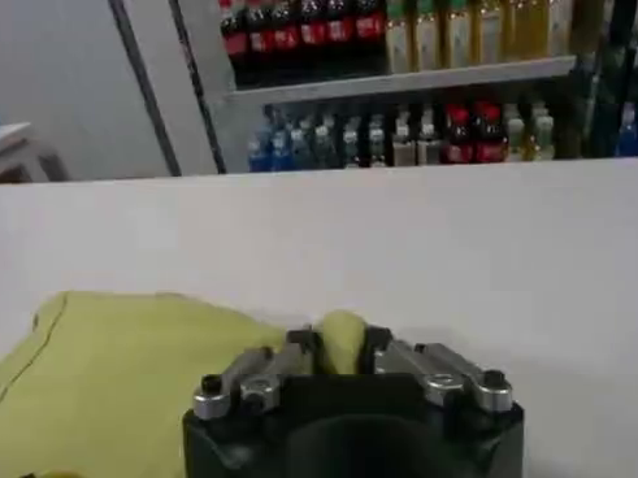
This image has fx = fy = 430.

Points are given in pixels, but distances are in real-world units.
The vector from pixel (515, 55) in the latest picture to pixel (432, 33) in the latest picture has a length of 20.3 cm.
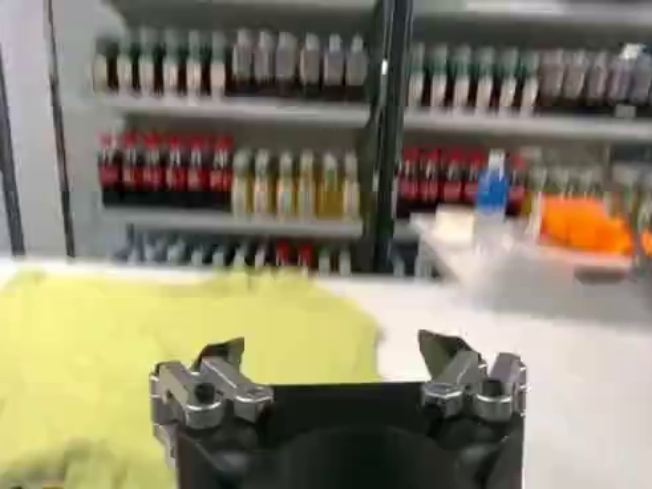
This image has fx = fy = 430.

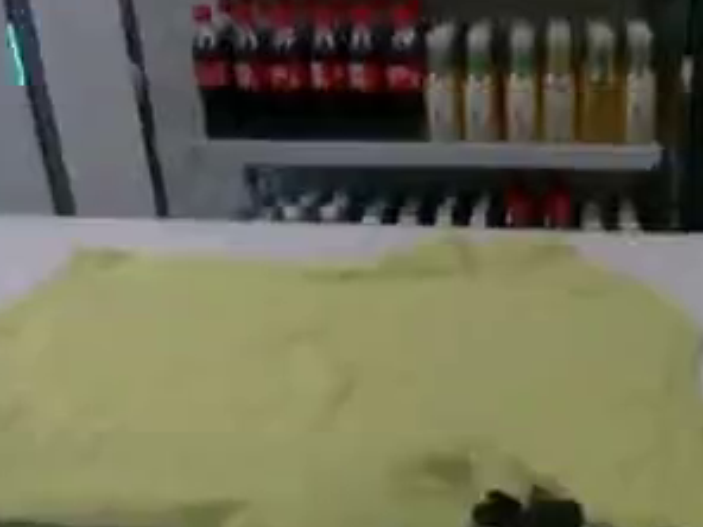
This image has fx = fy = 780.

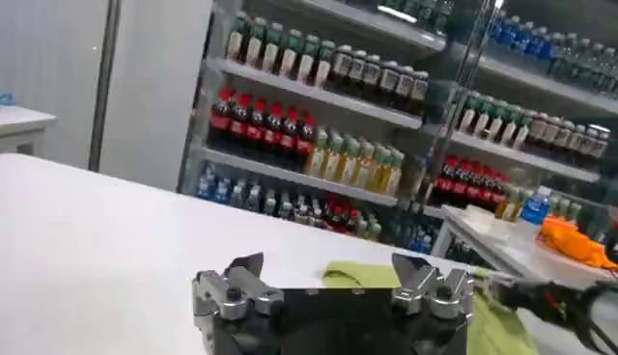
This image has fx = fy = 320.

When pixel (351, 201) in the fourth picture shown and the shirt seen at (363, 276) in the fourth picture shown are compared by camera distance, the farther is pixel (351, 201) in the fourth picture shown.
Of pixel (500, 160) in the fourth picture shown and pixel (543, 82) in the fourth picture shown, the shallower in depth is pixel (543, 82) in the fourth picture shown.
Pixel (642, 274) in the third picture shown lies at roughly 61.3 cm from the camera.
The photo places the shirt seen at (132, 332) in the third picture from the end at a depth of 42.2 cm.
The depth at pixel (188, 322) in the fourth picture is 33.7 cm.
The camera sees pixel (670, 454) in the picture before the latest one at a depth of 36.9 cm.
